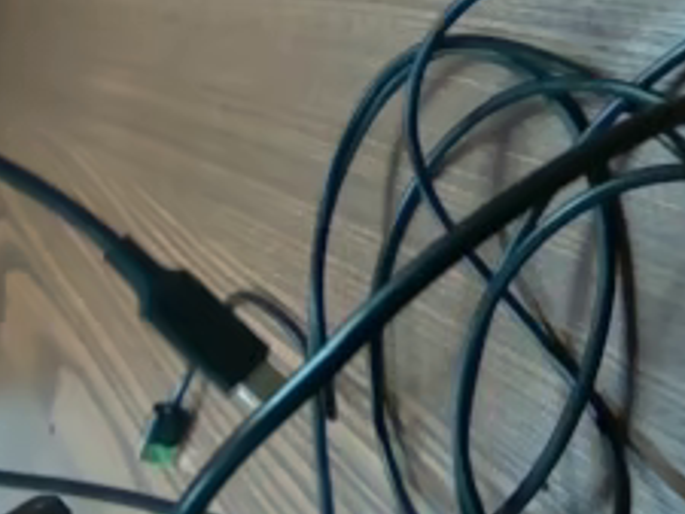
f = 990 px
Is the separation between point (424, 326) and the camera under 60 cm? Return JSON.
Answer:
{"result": true}
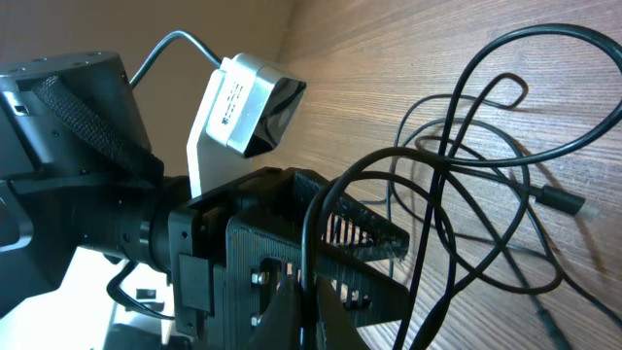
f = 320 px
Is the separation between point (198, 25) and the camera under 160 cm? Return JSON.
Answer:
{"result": true}
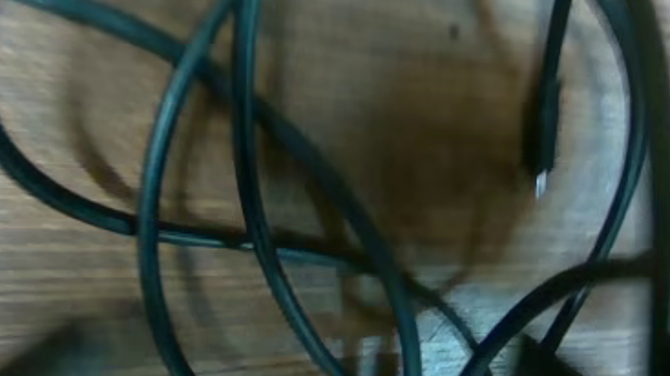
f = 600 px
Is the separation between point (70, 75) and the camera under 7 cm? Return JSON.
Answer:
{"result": false}
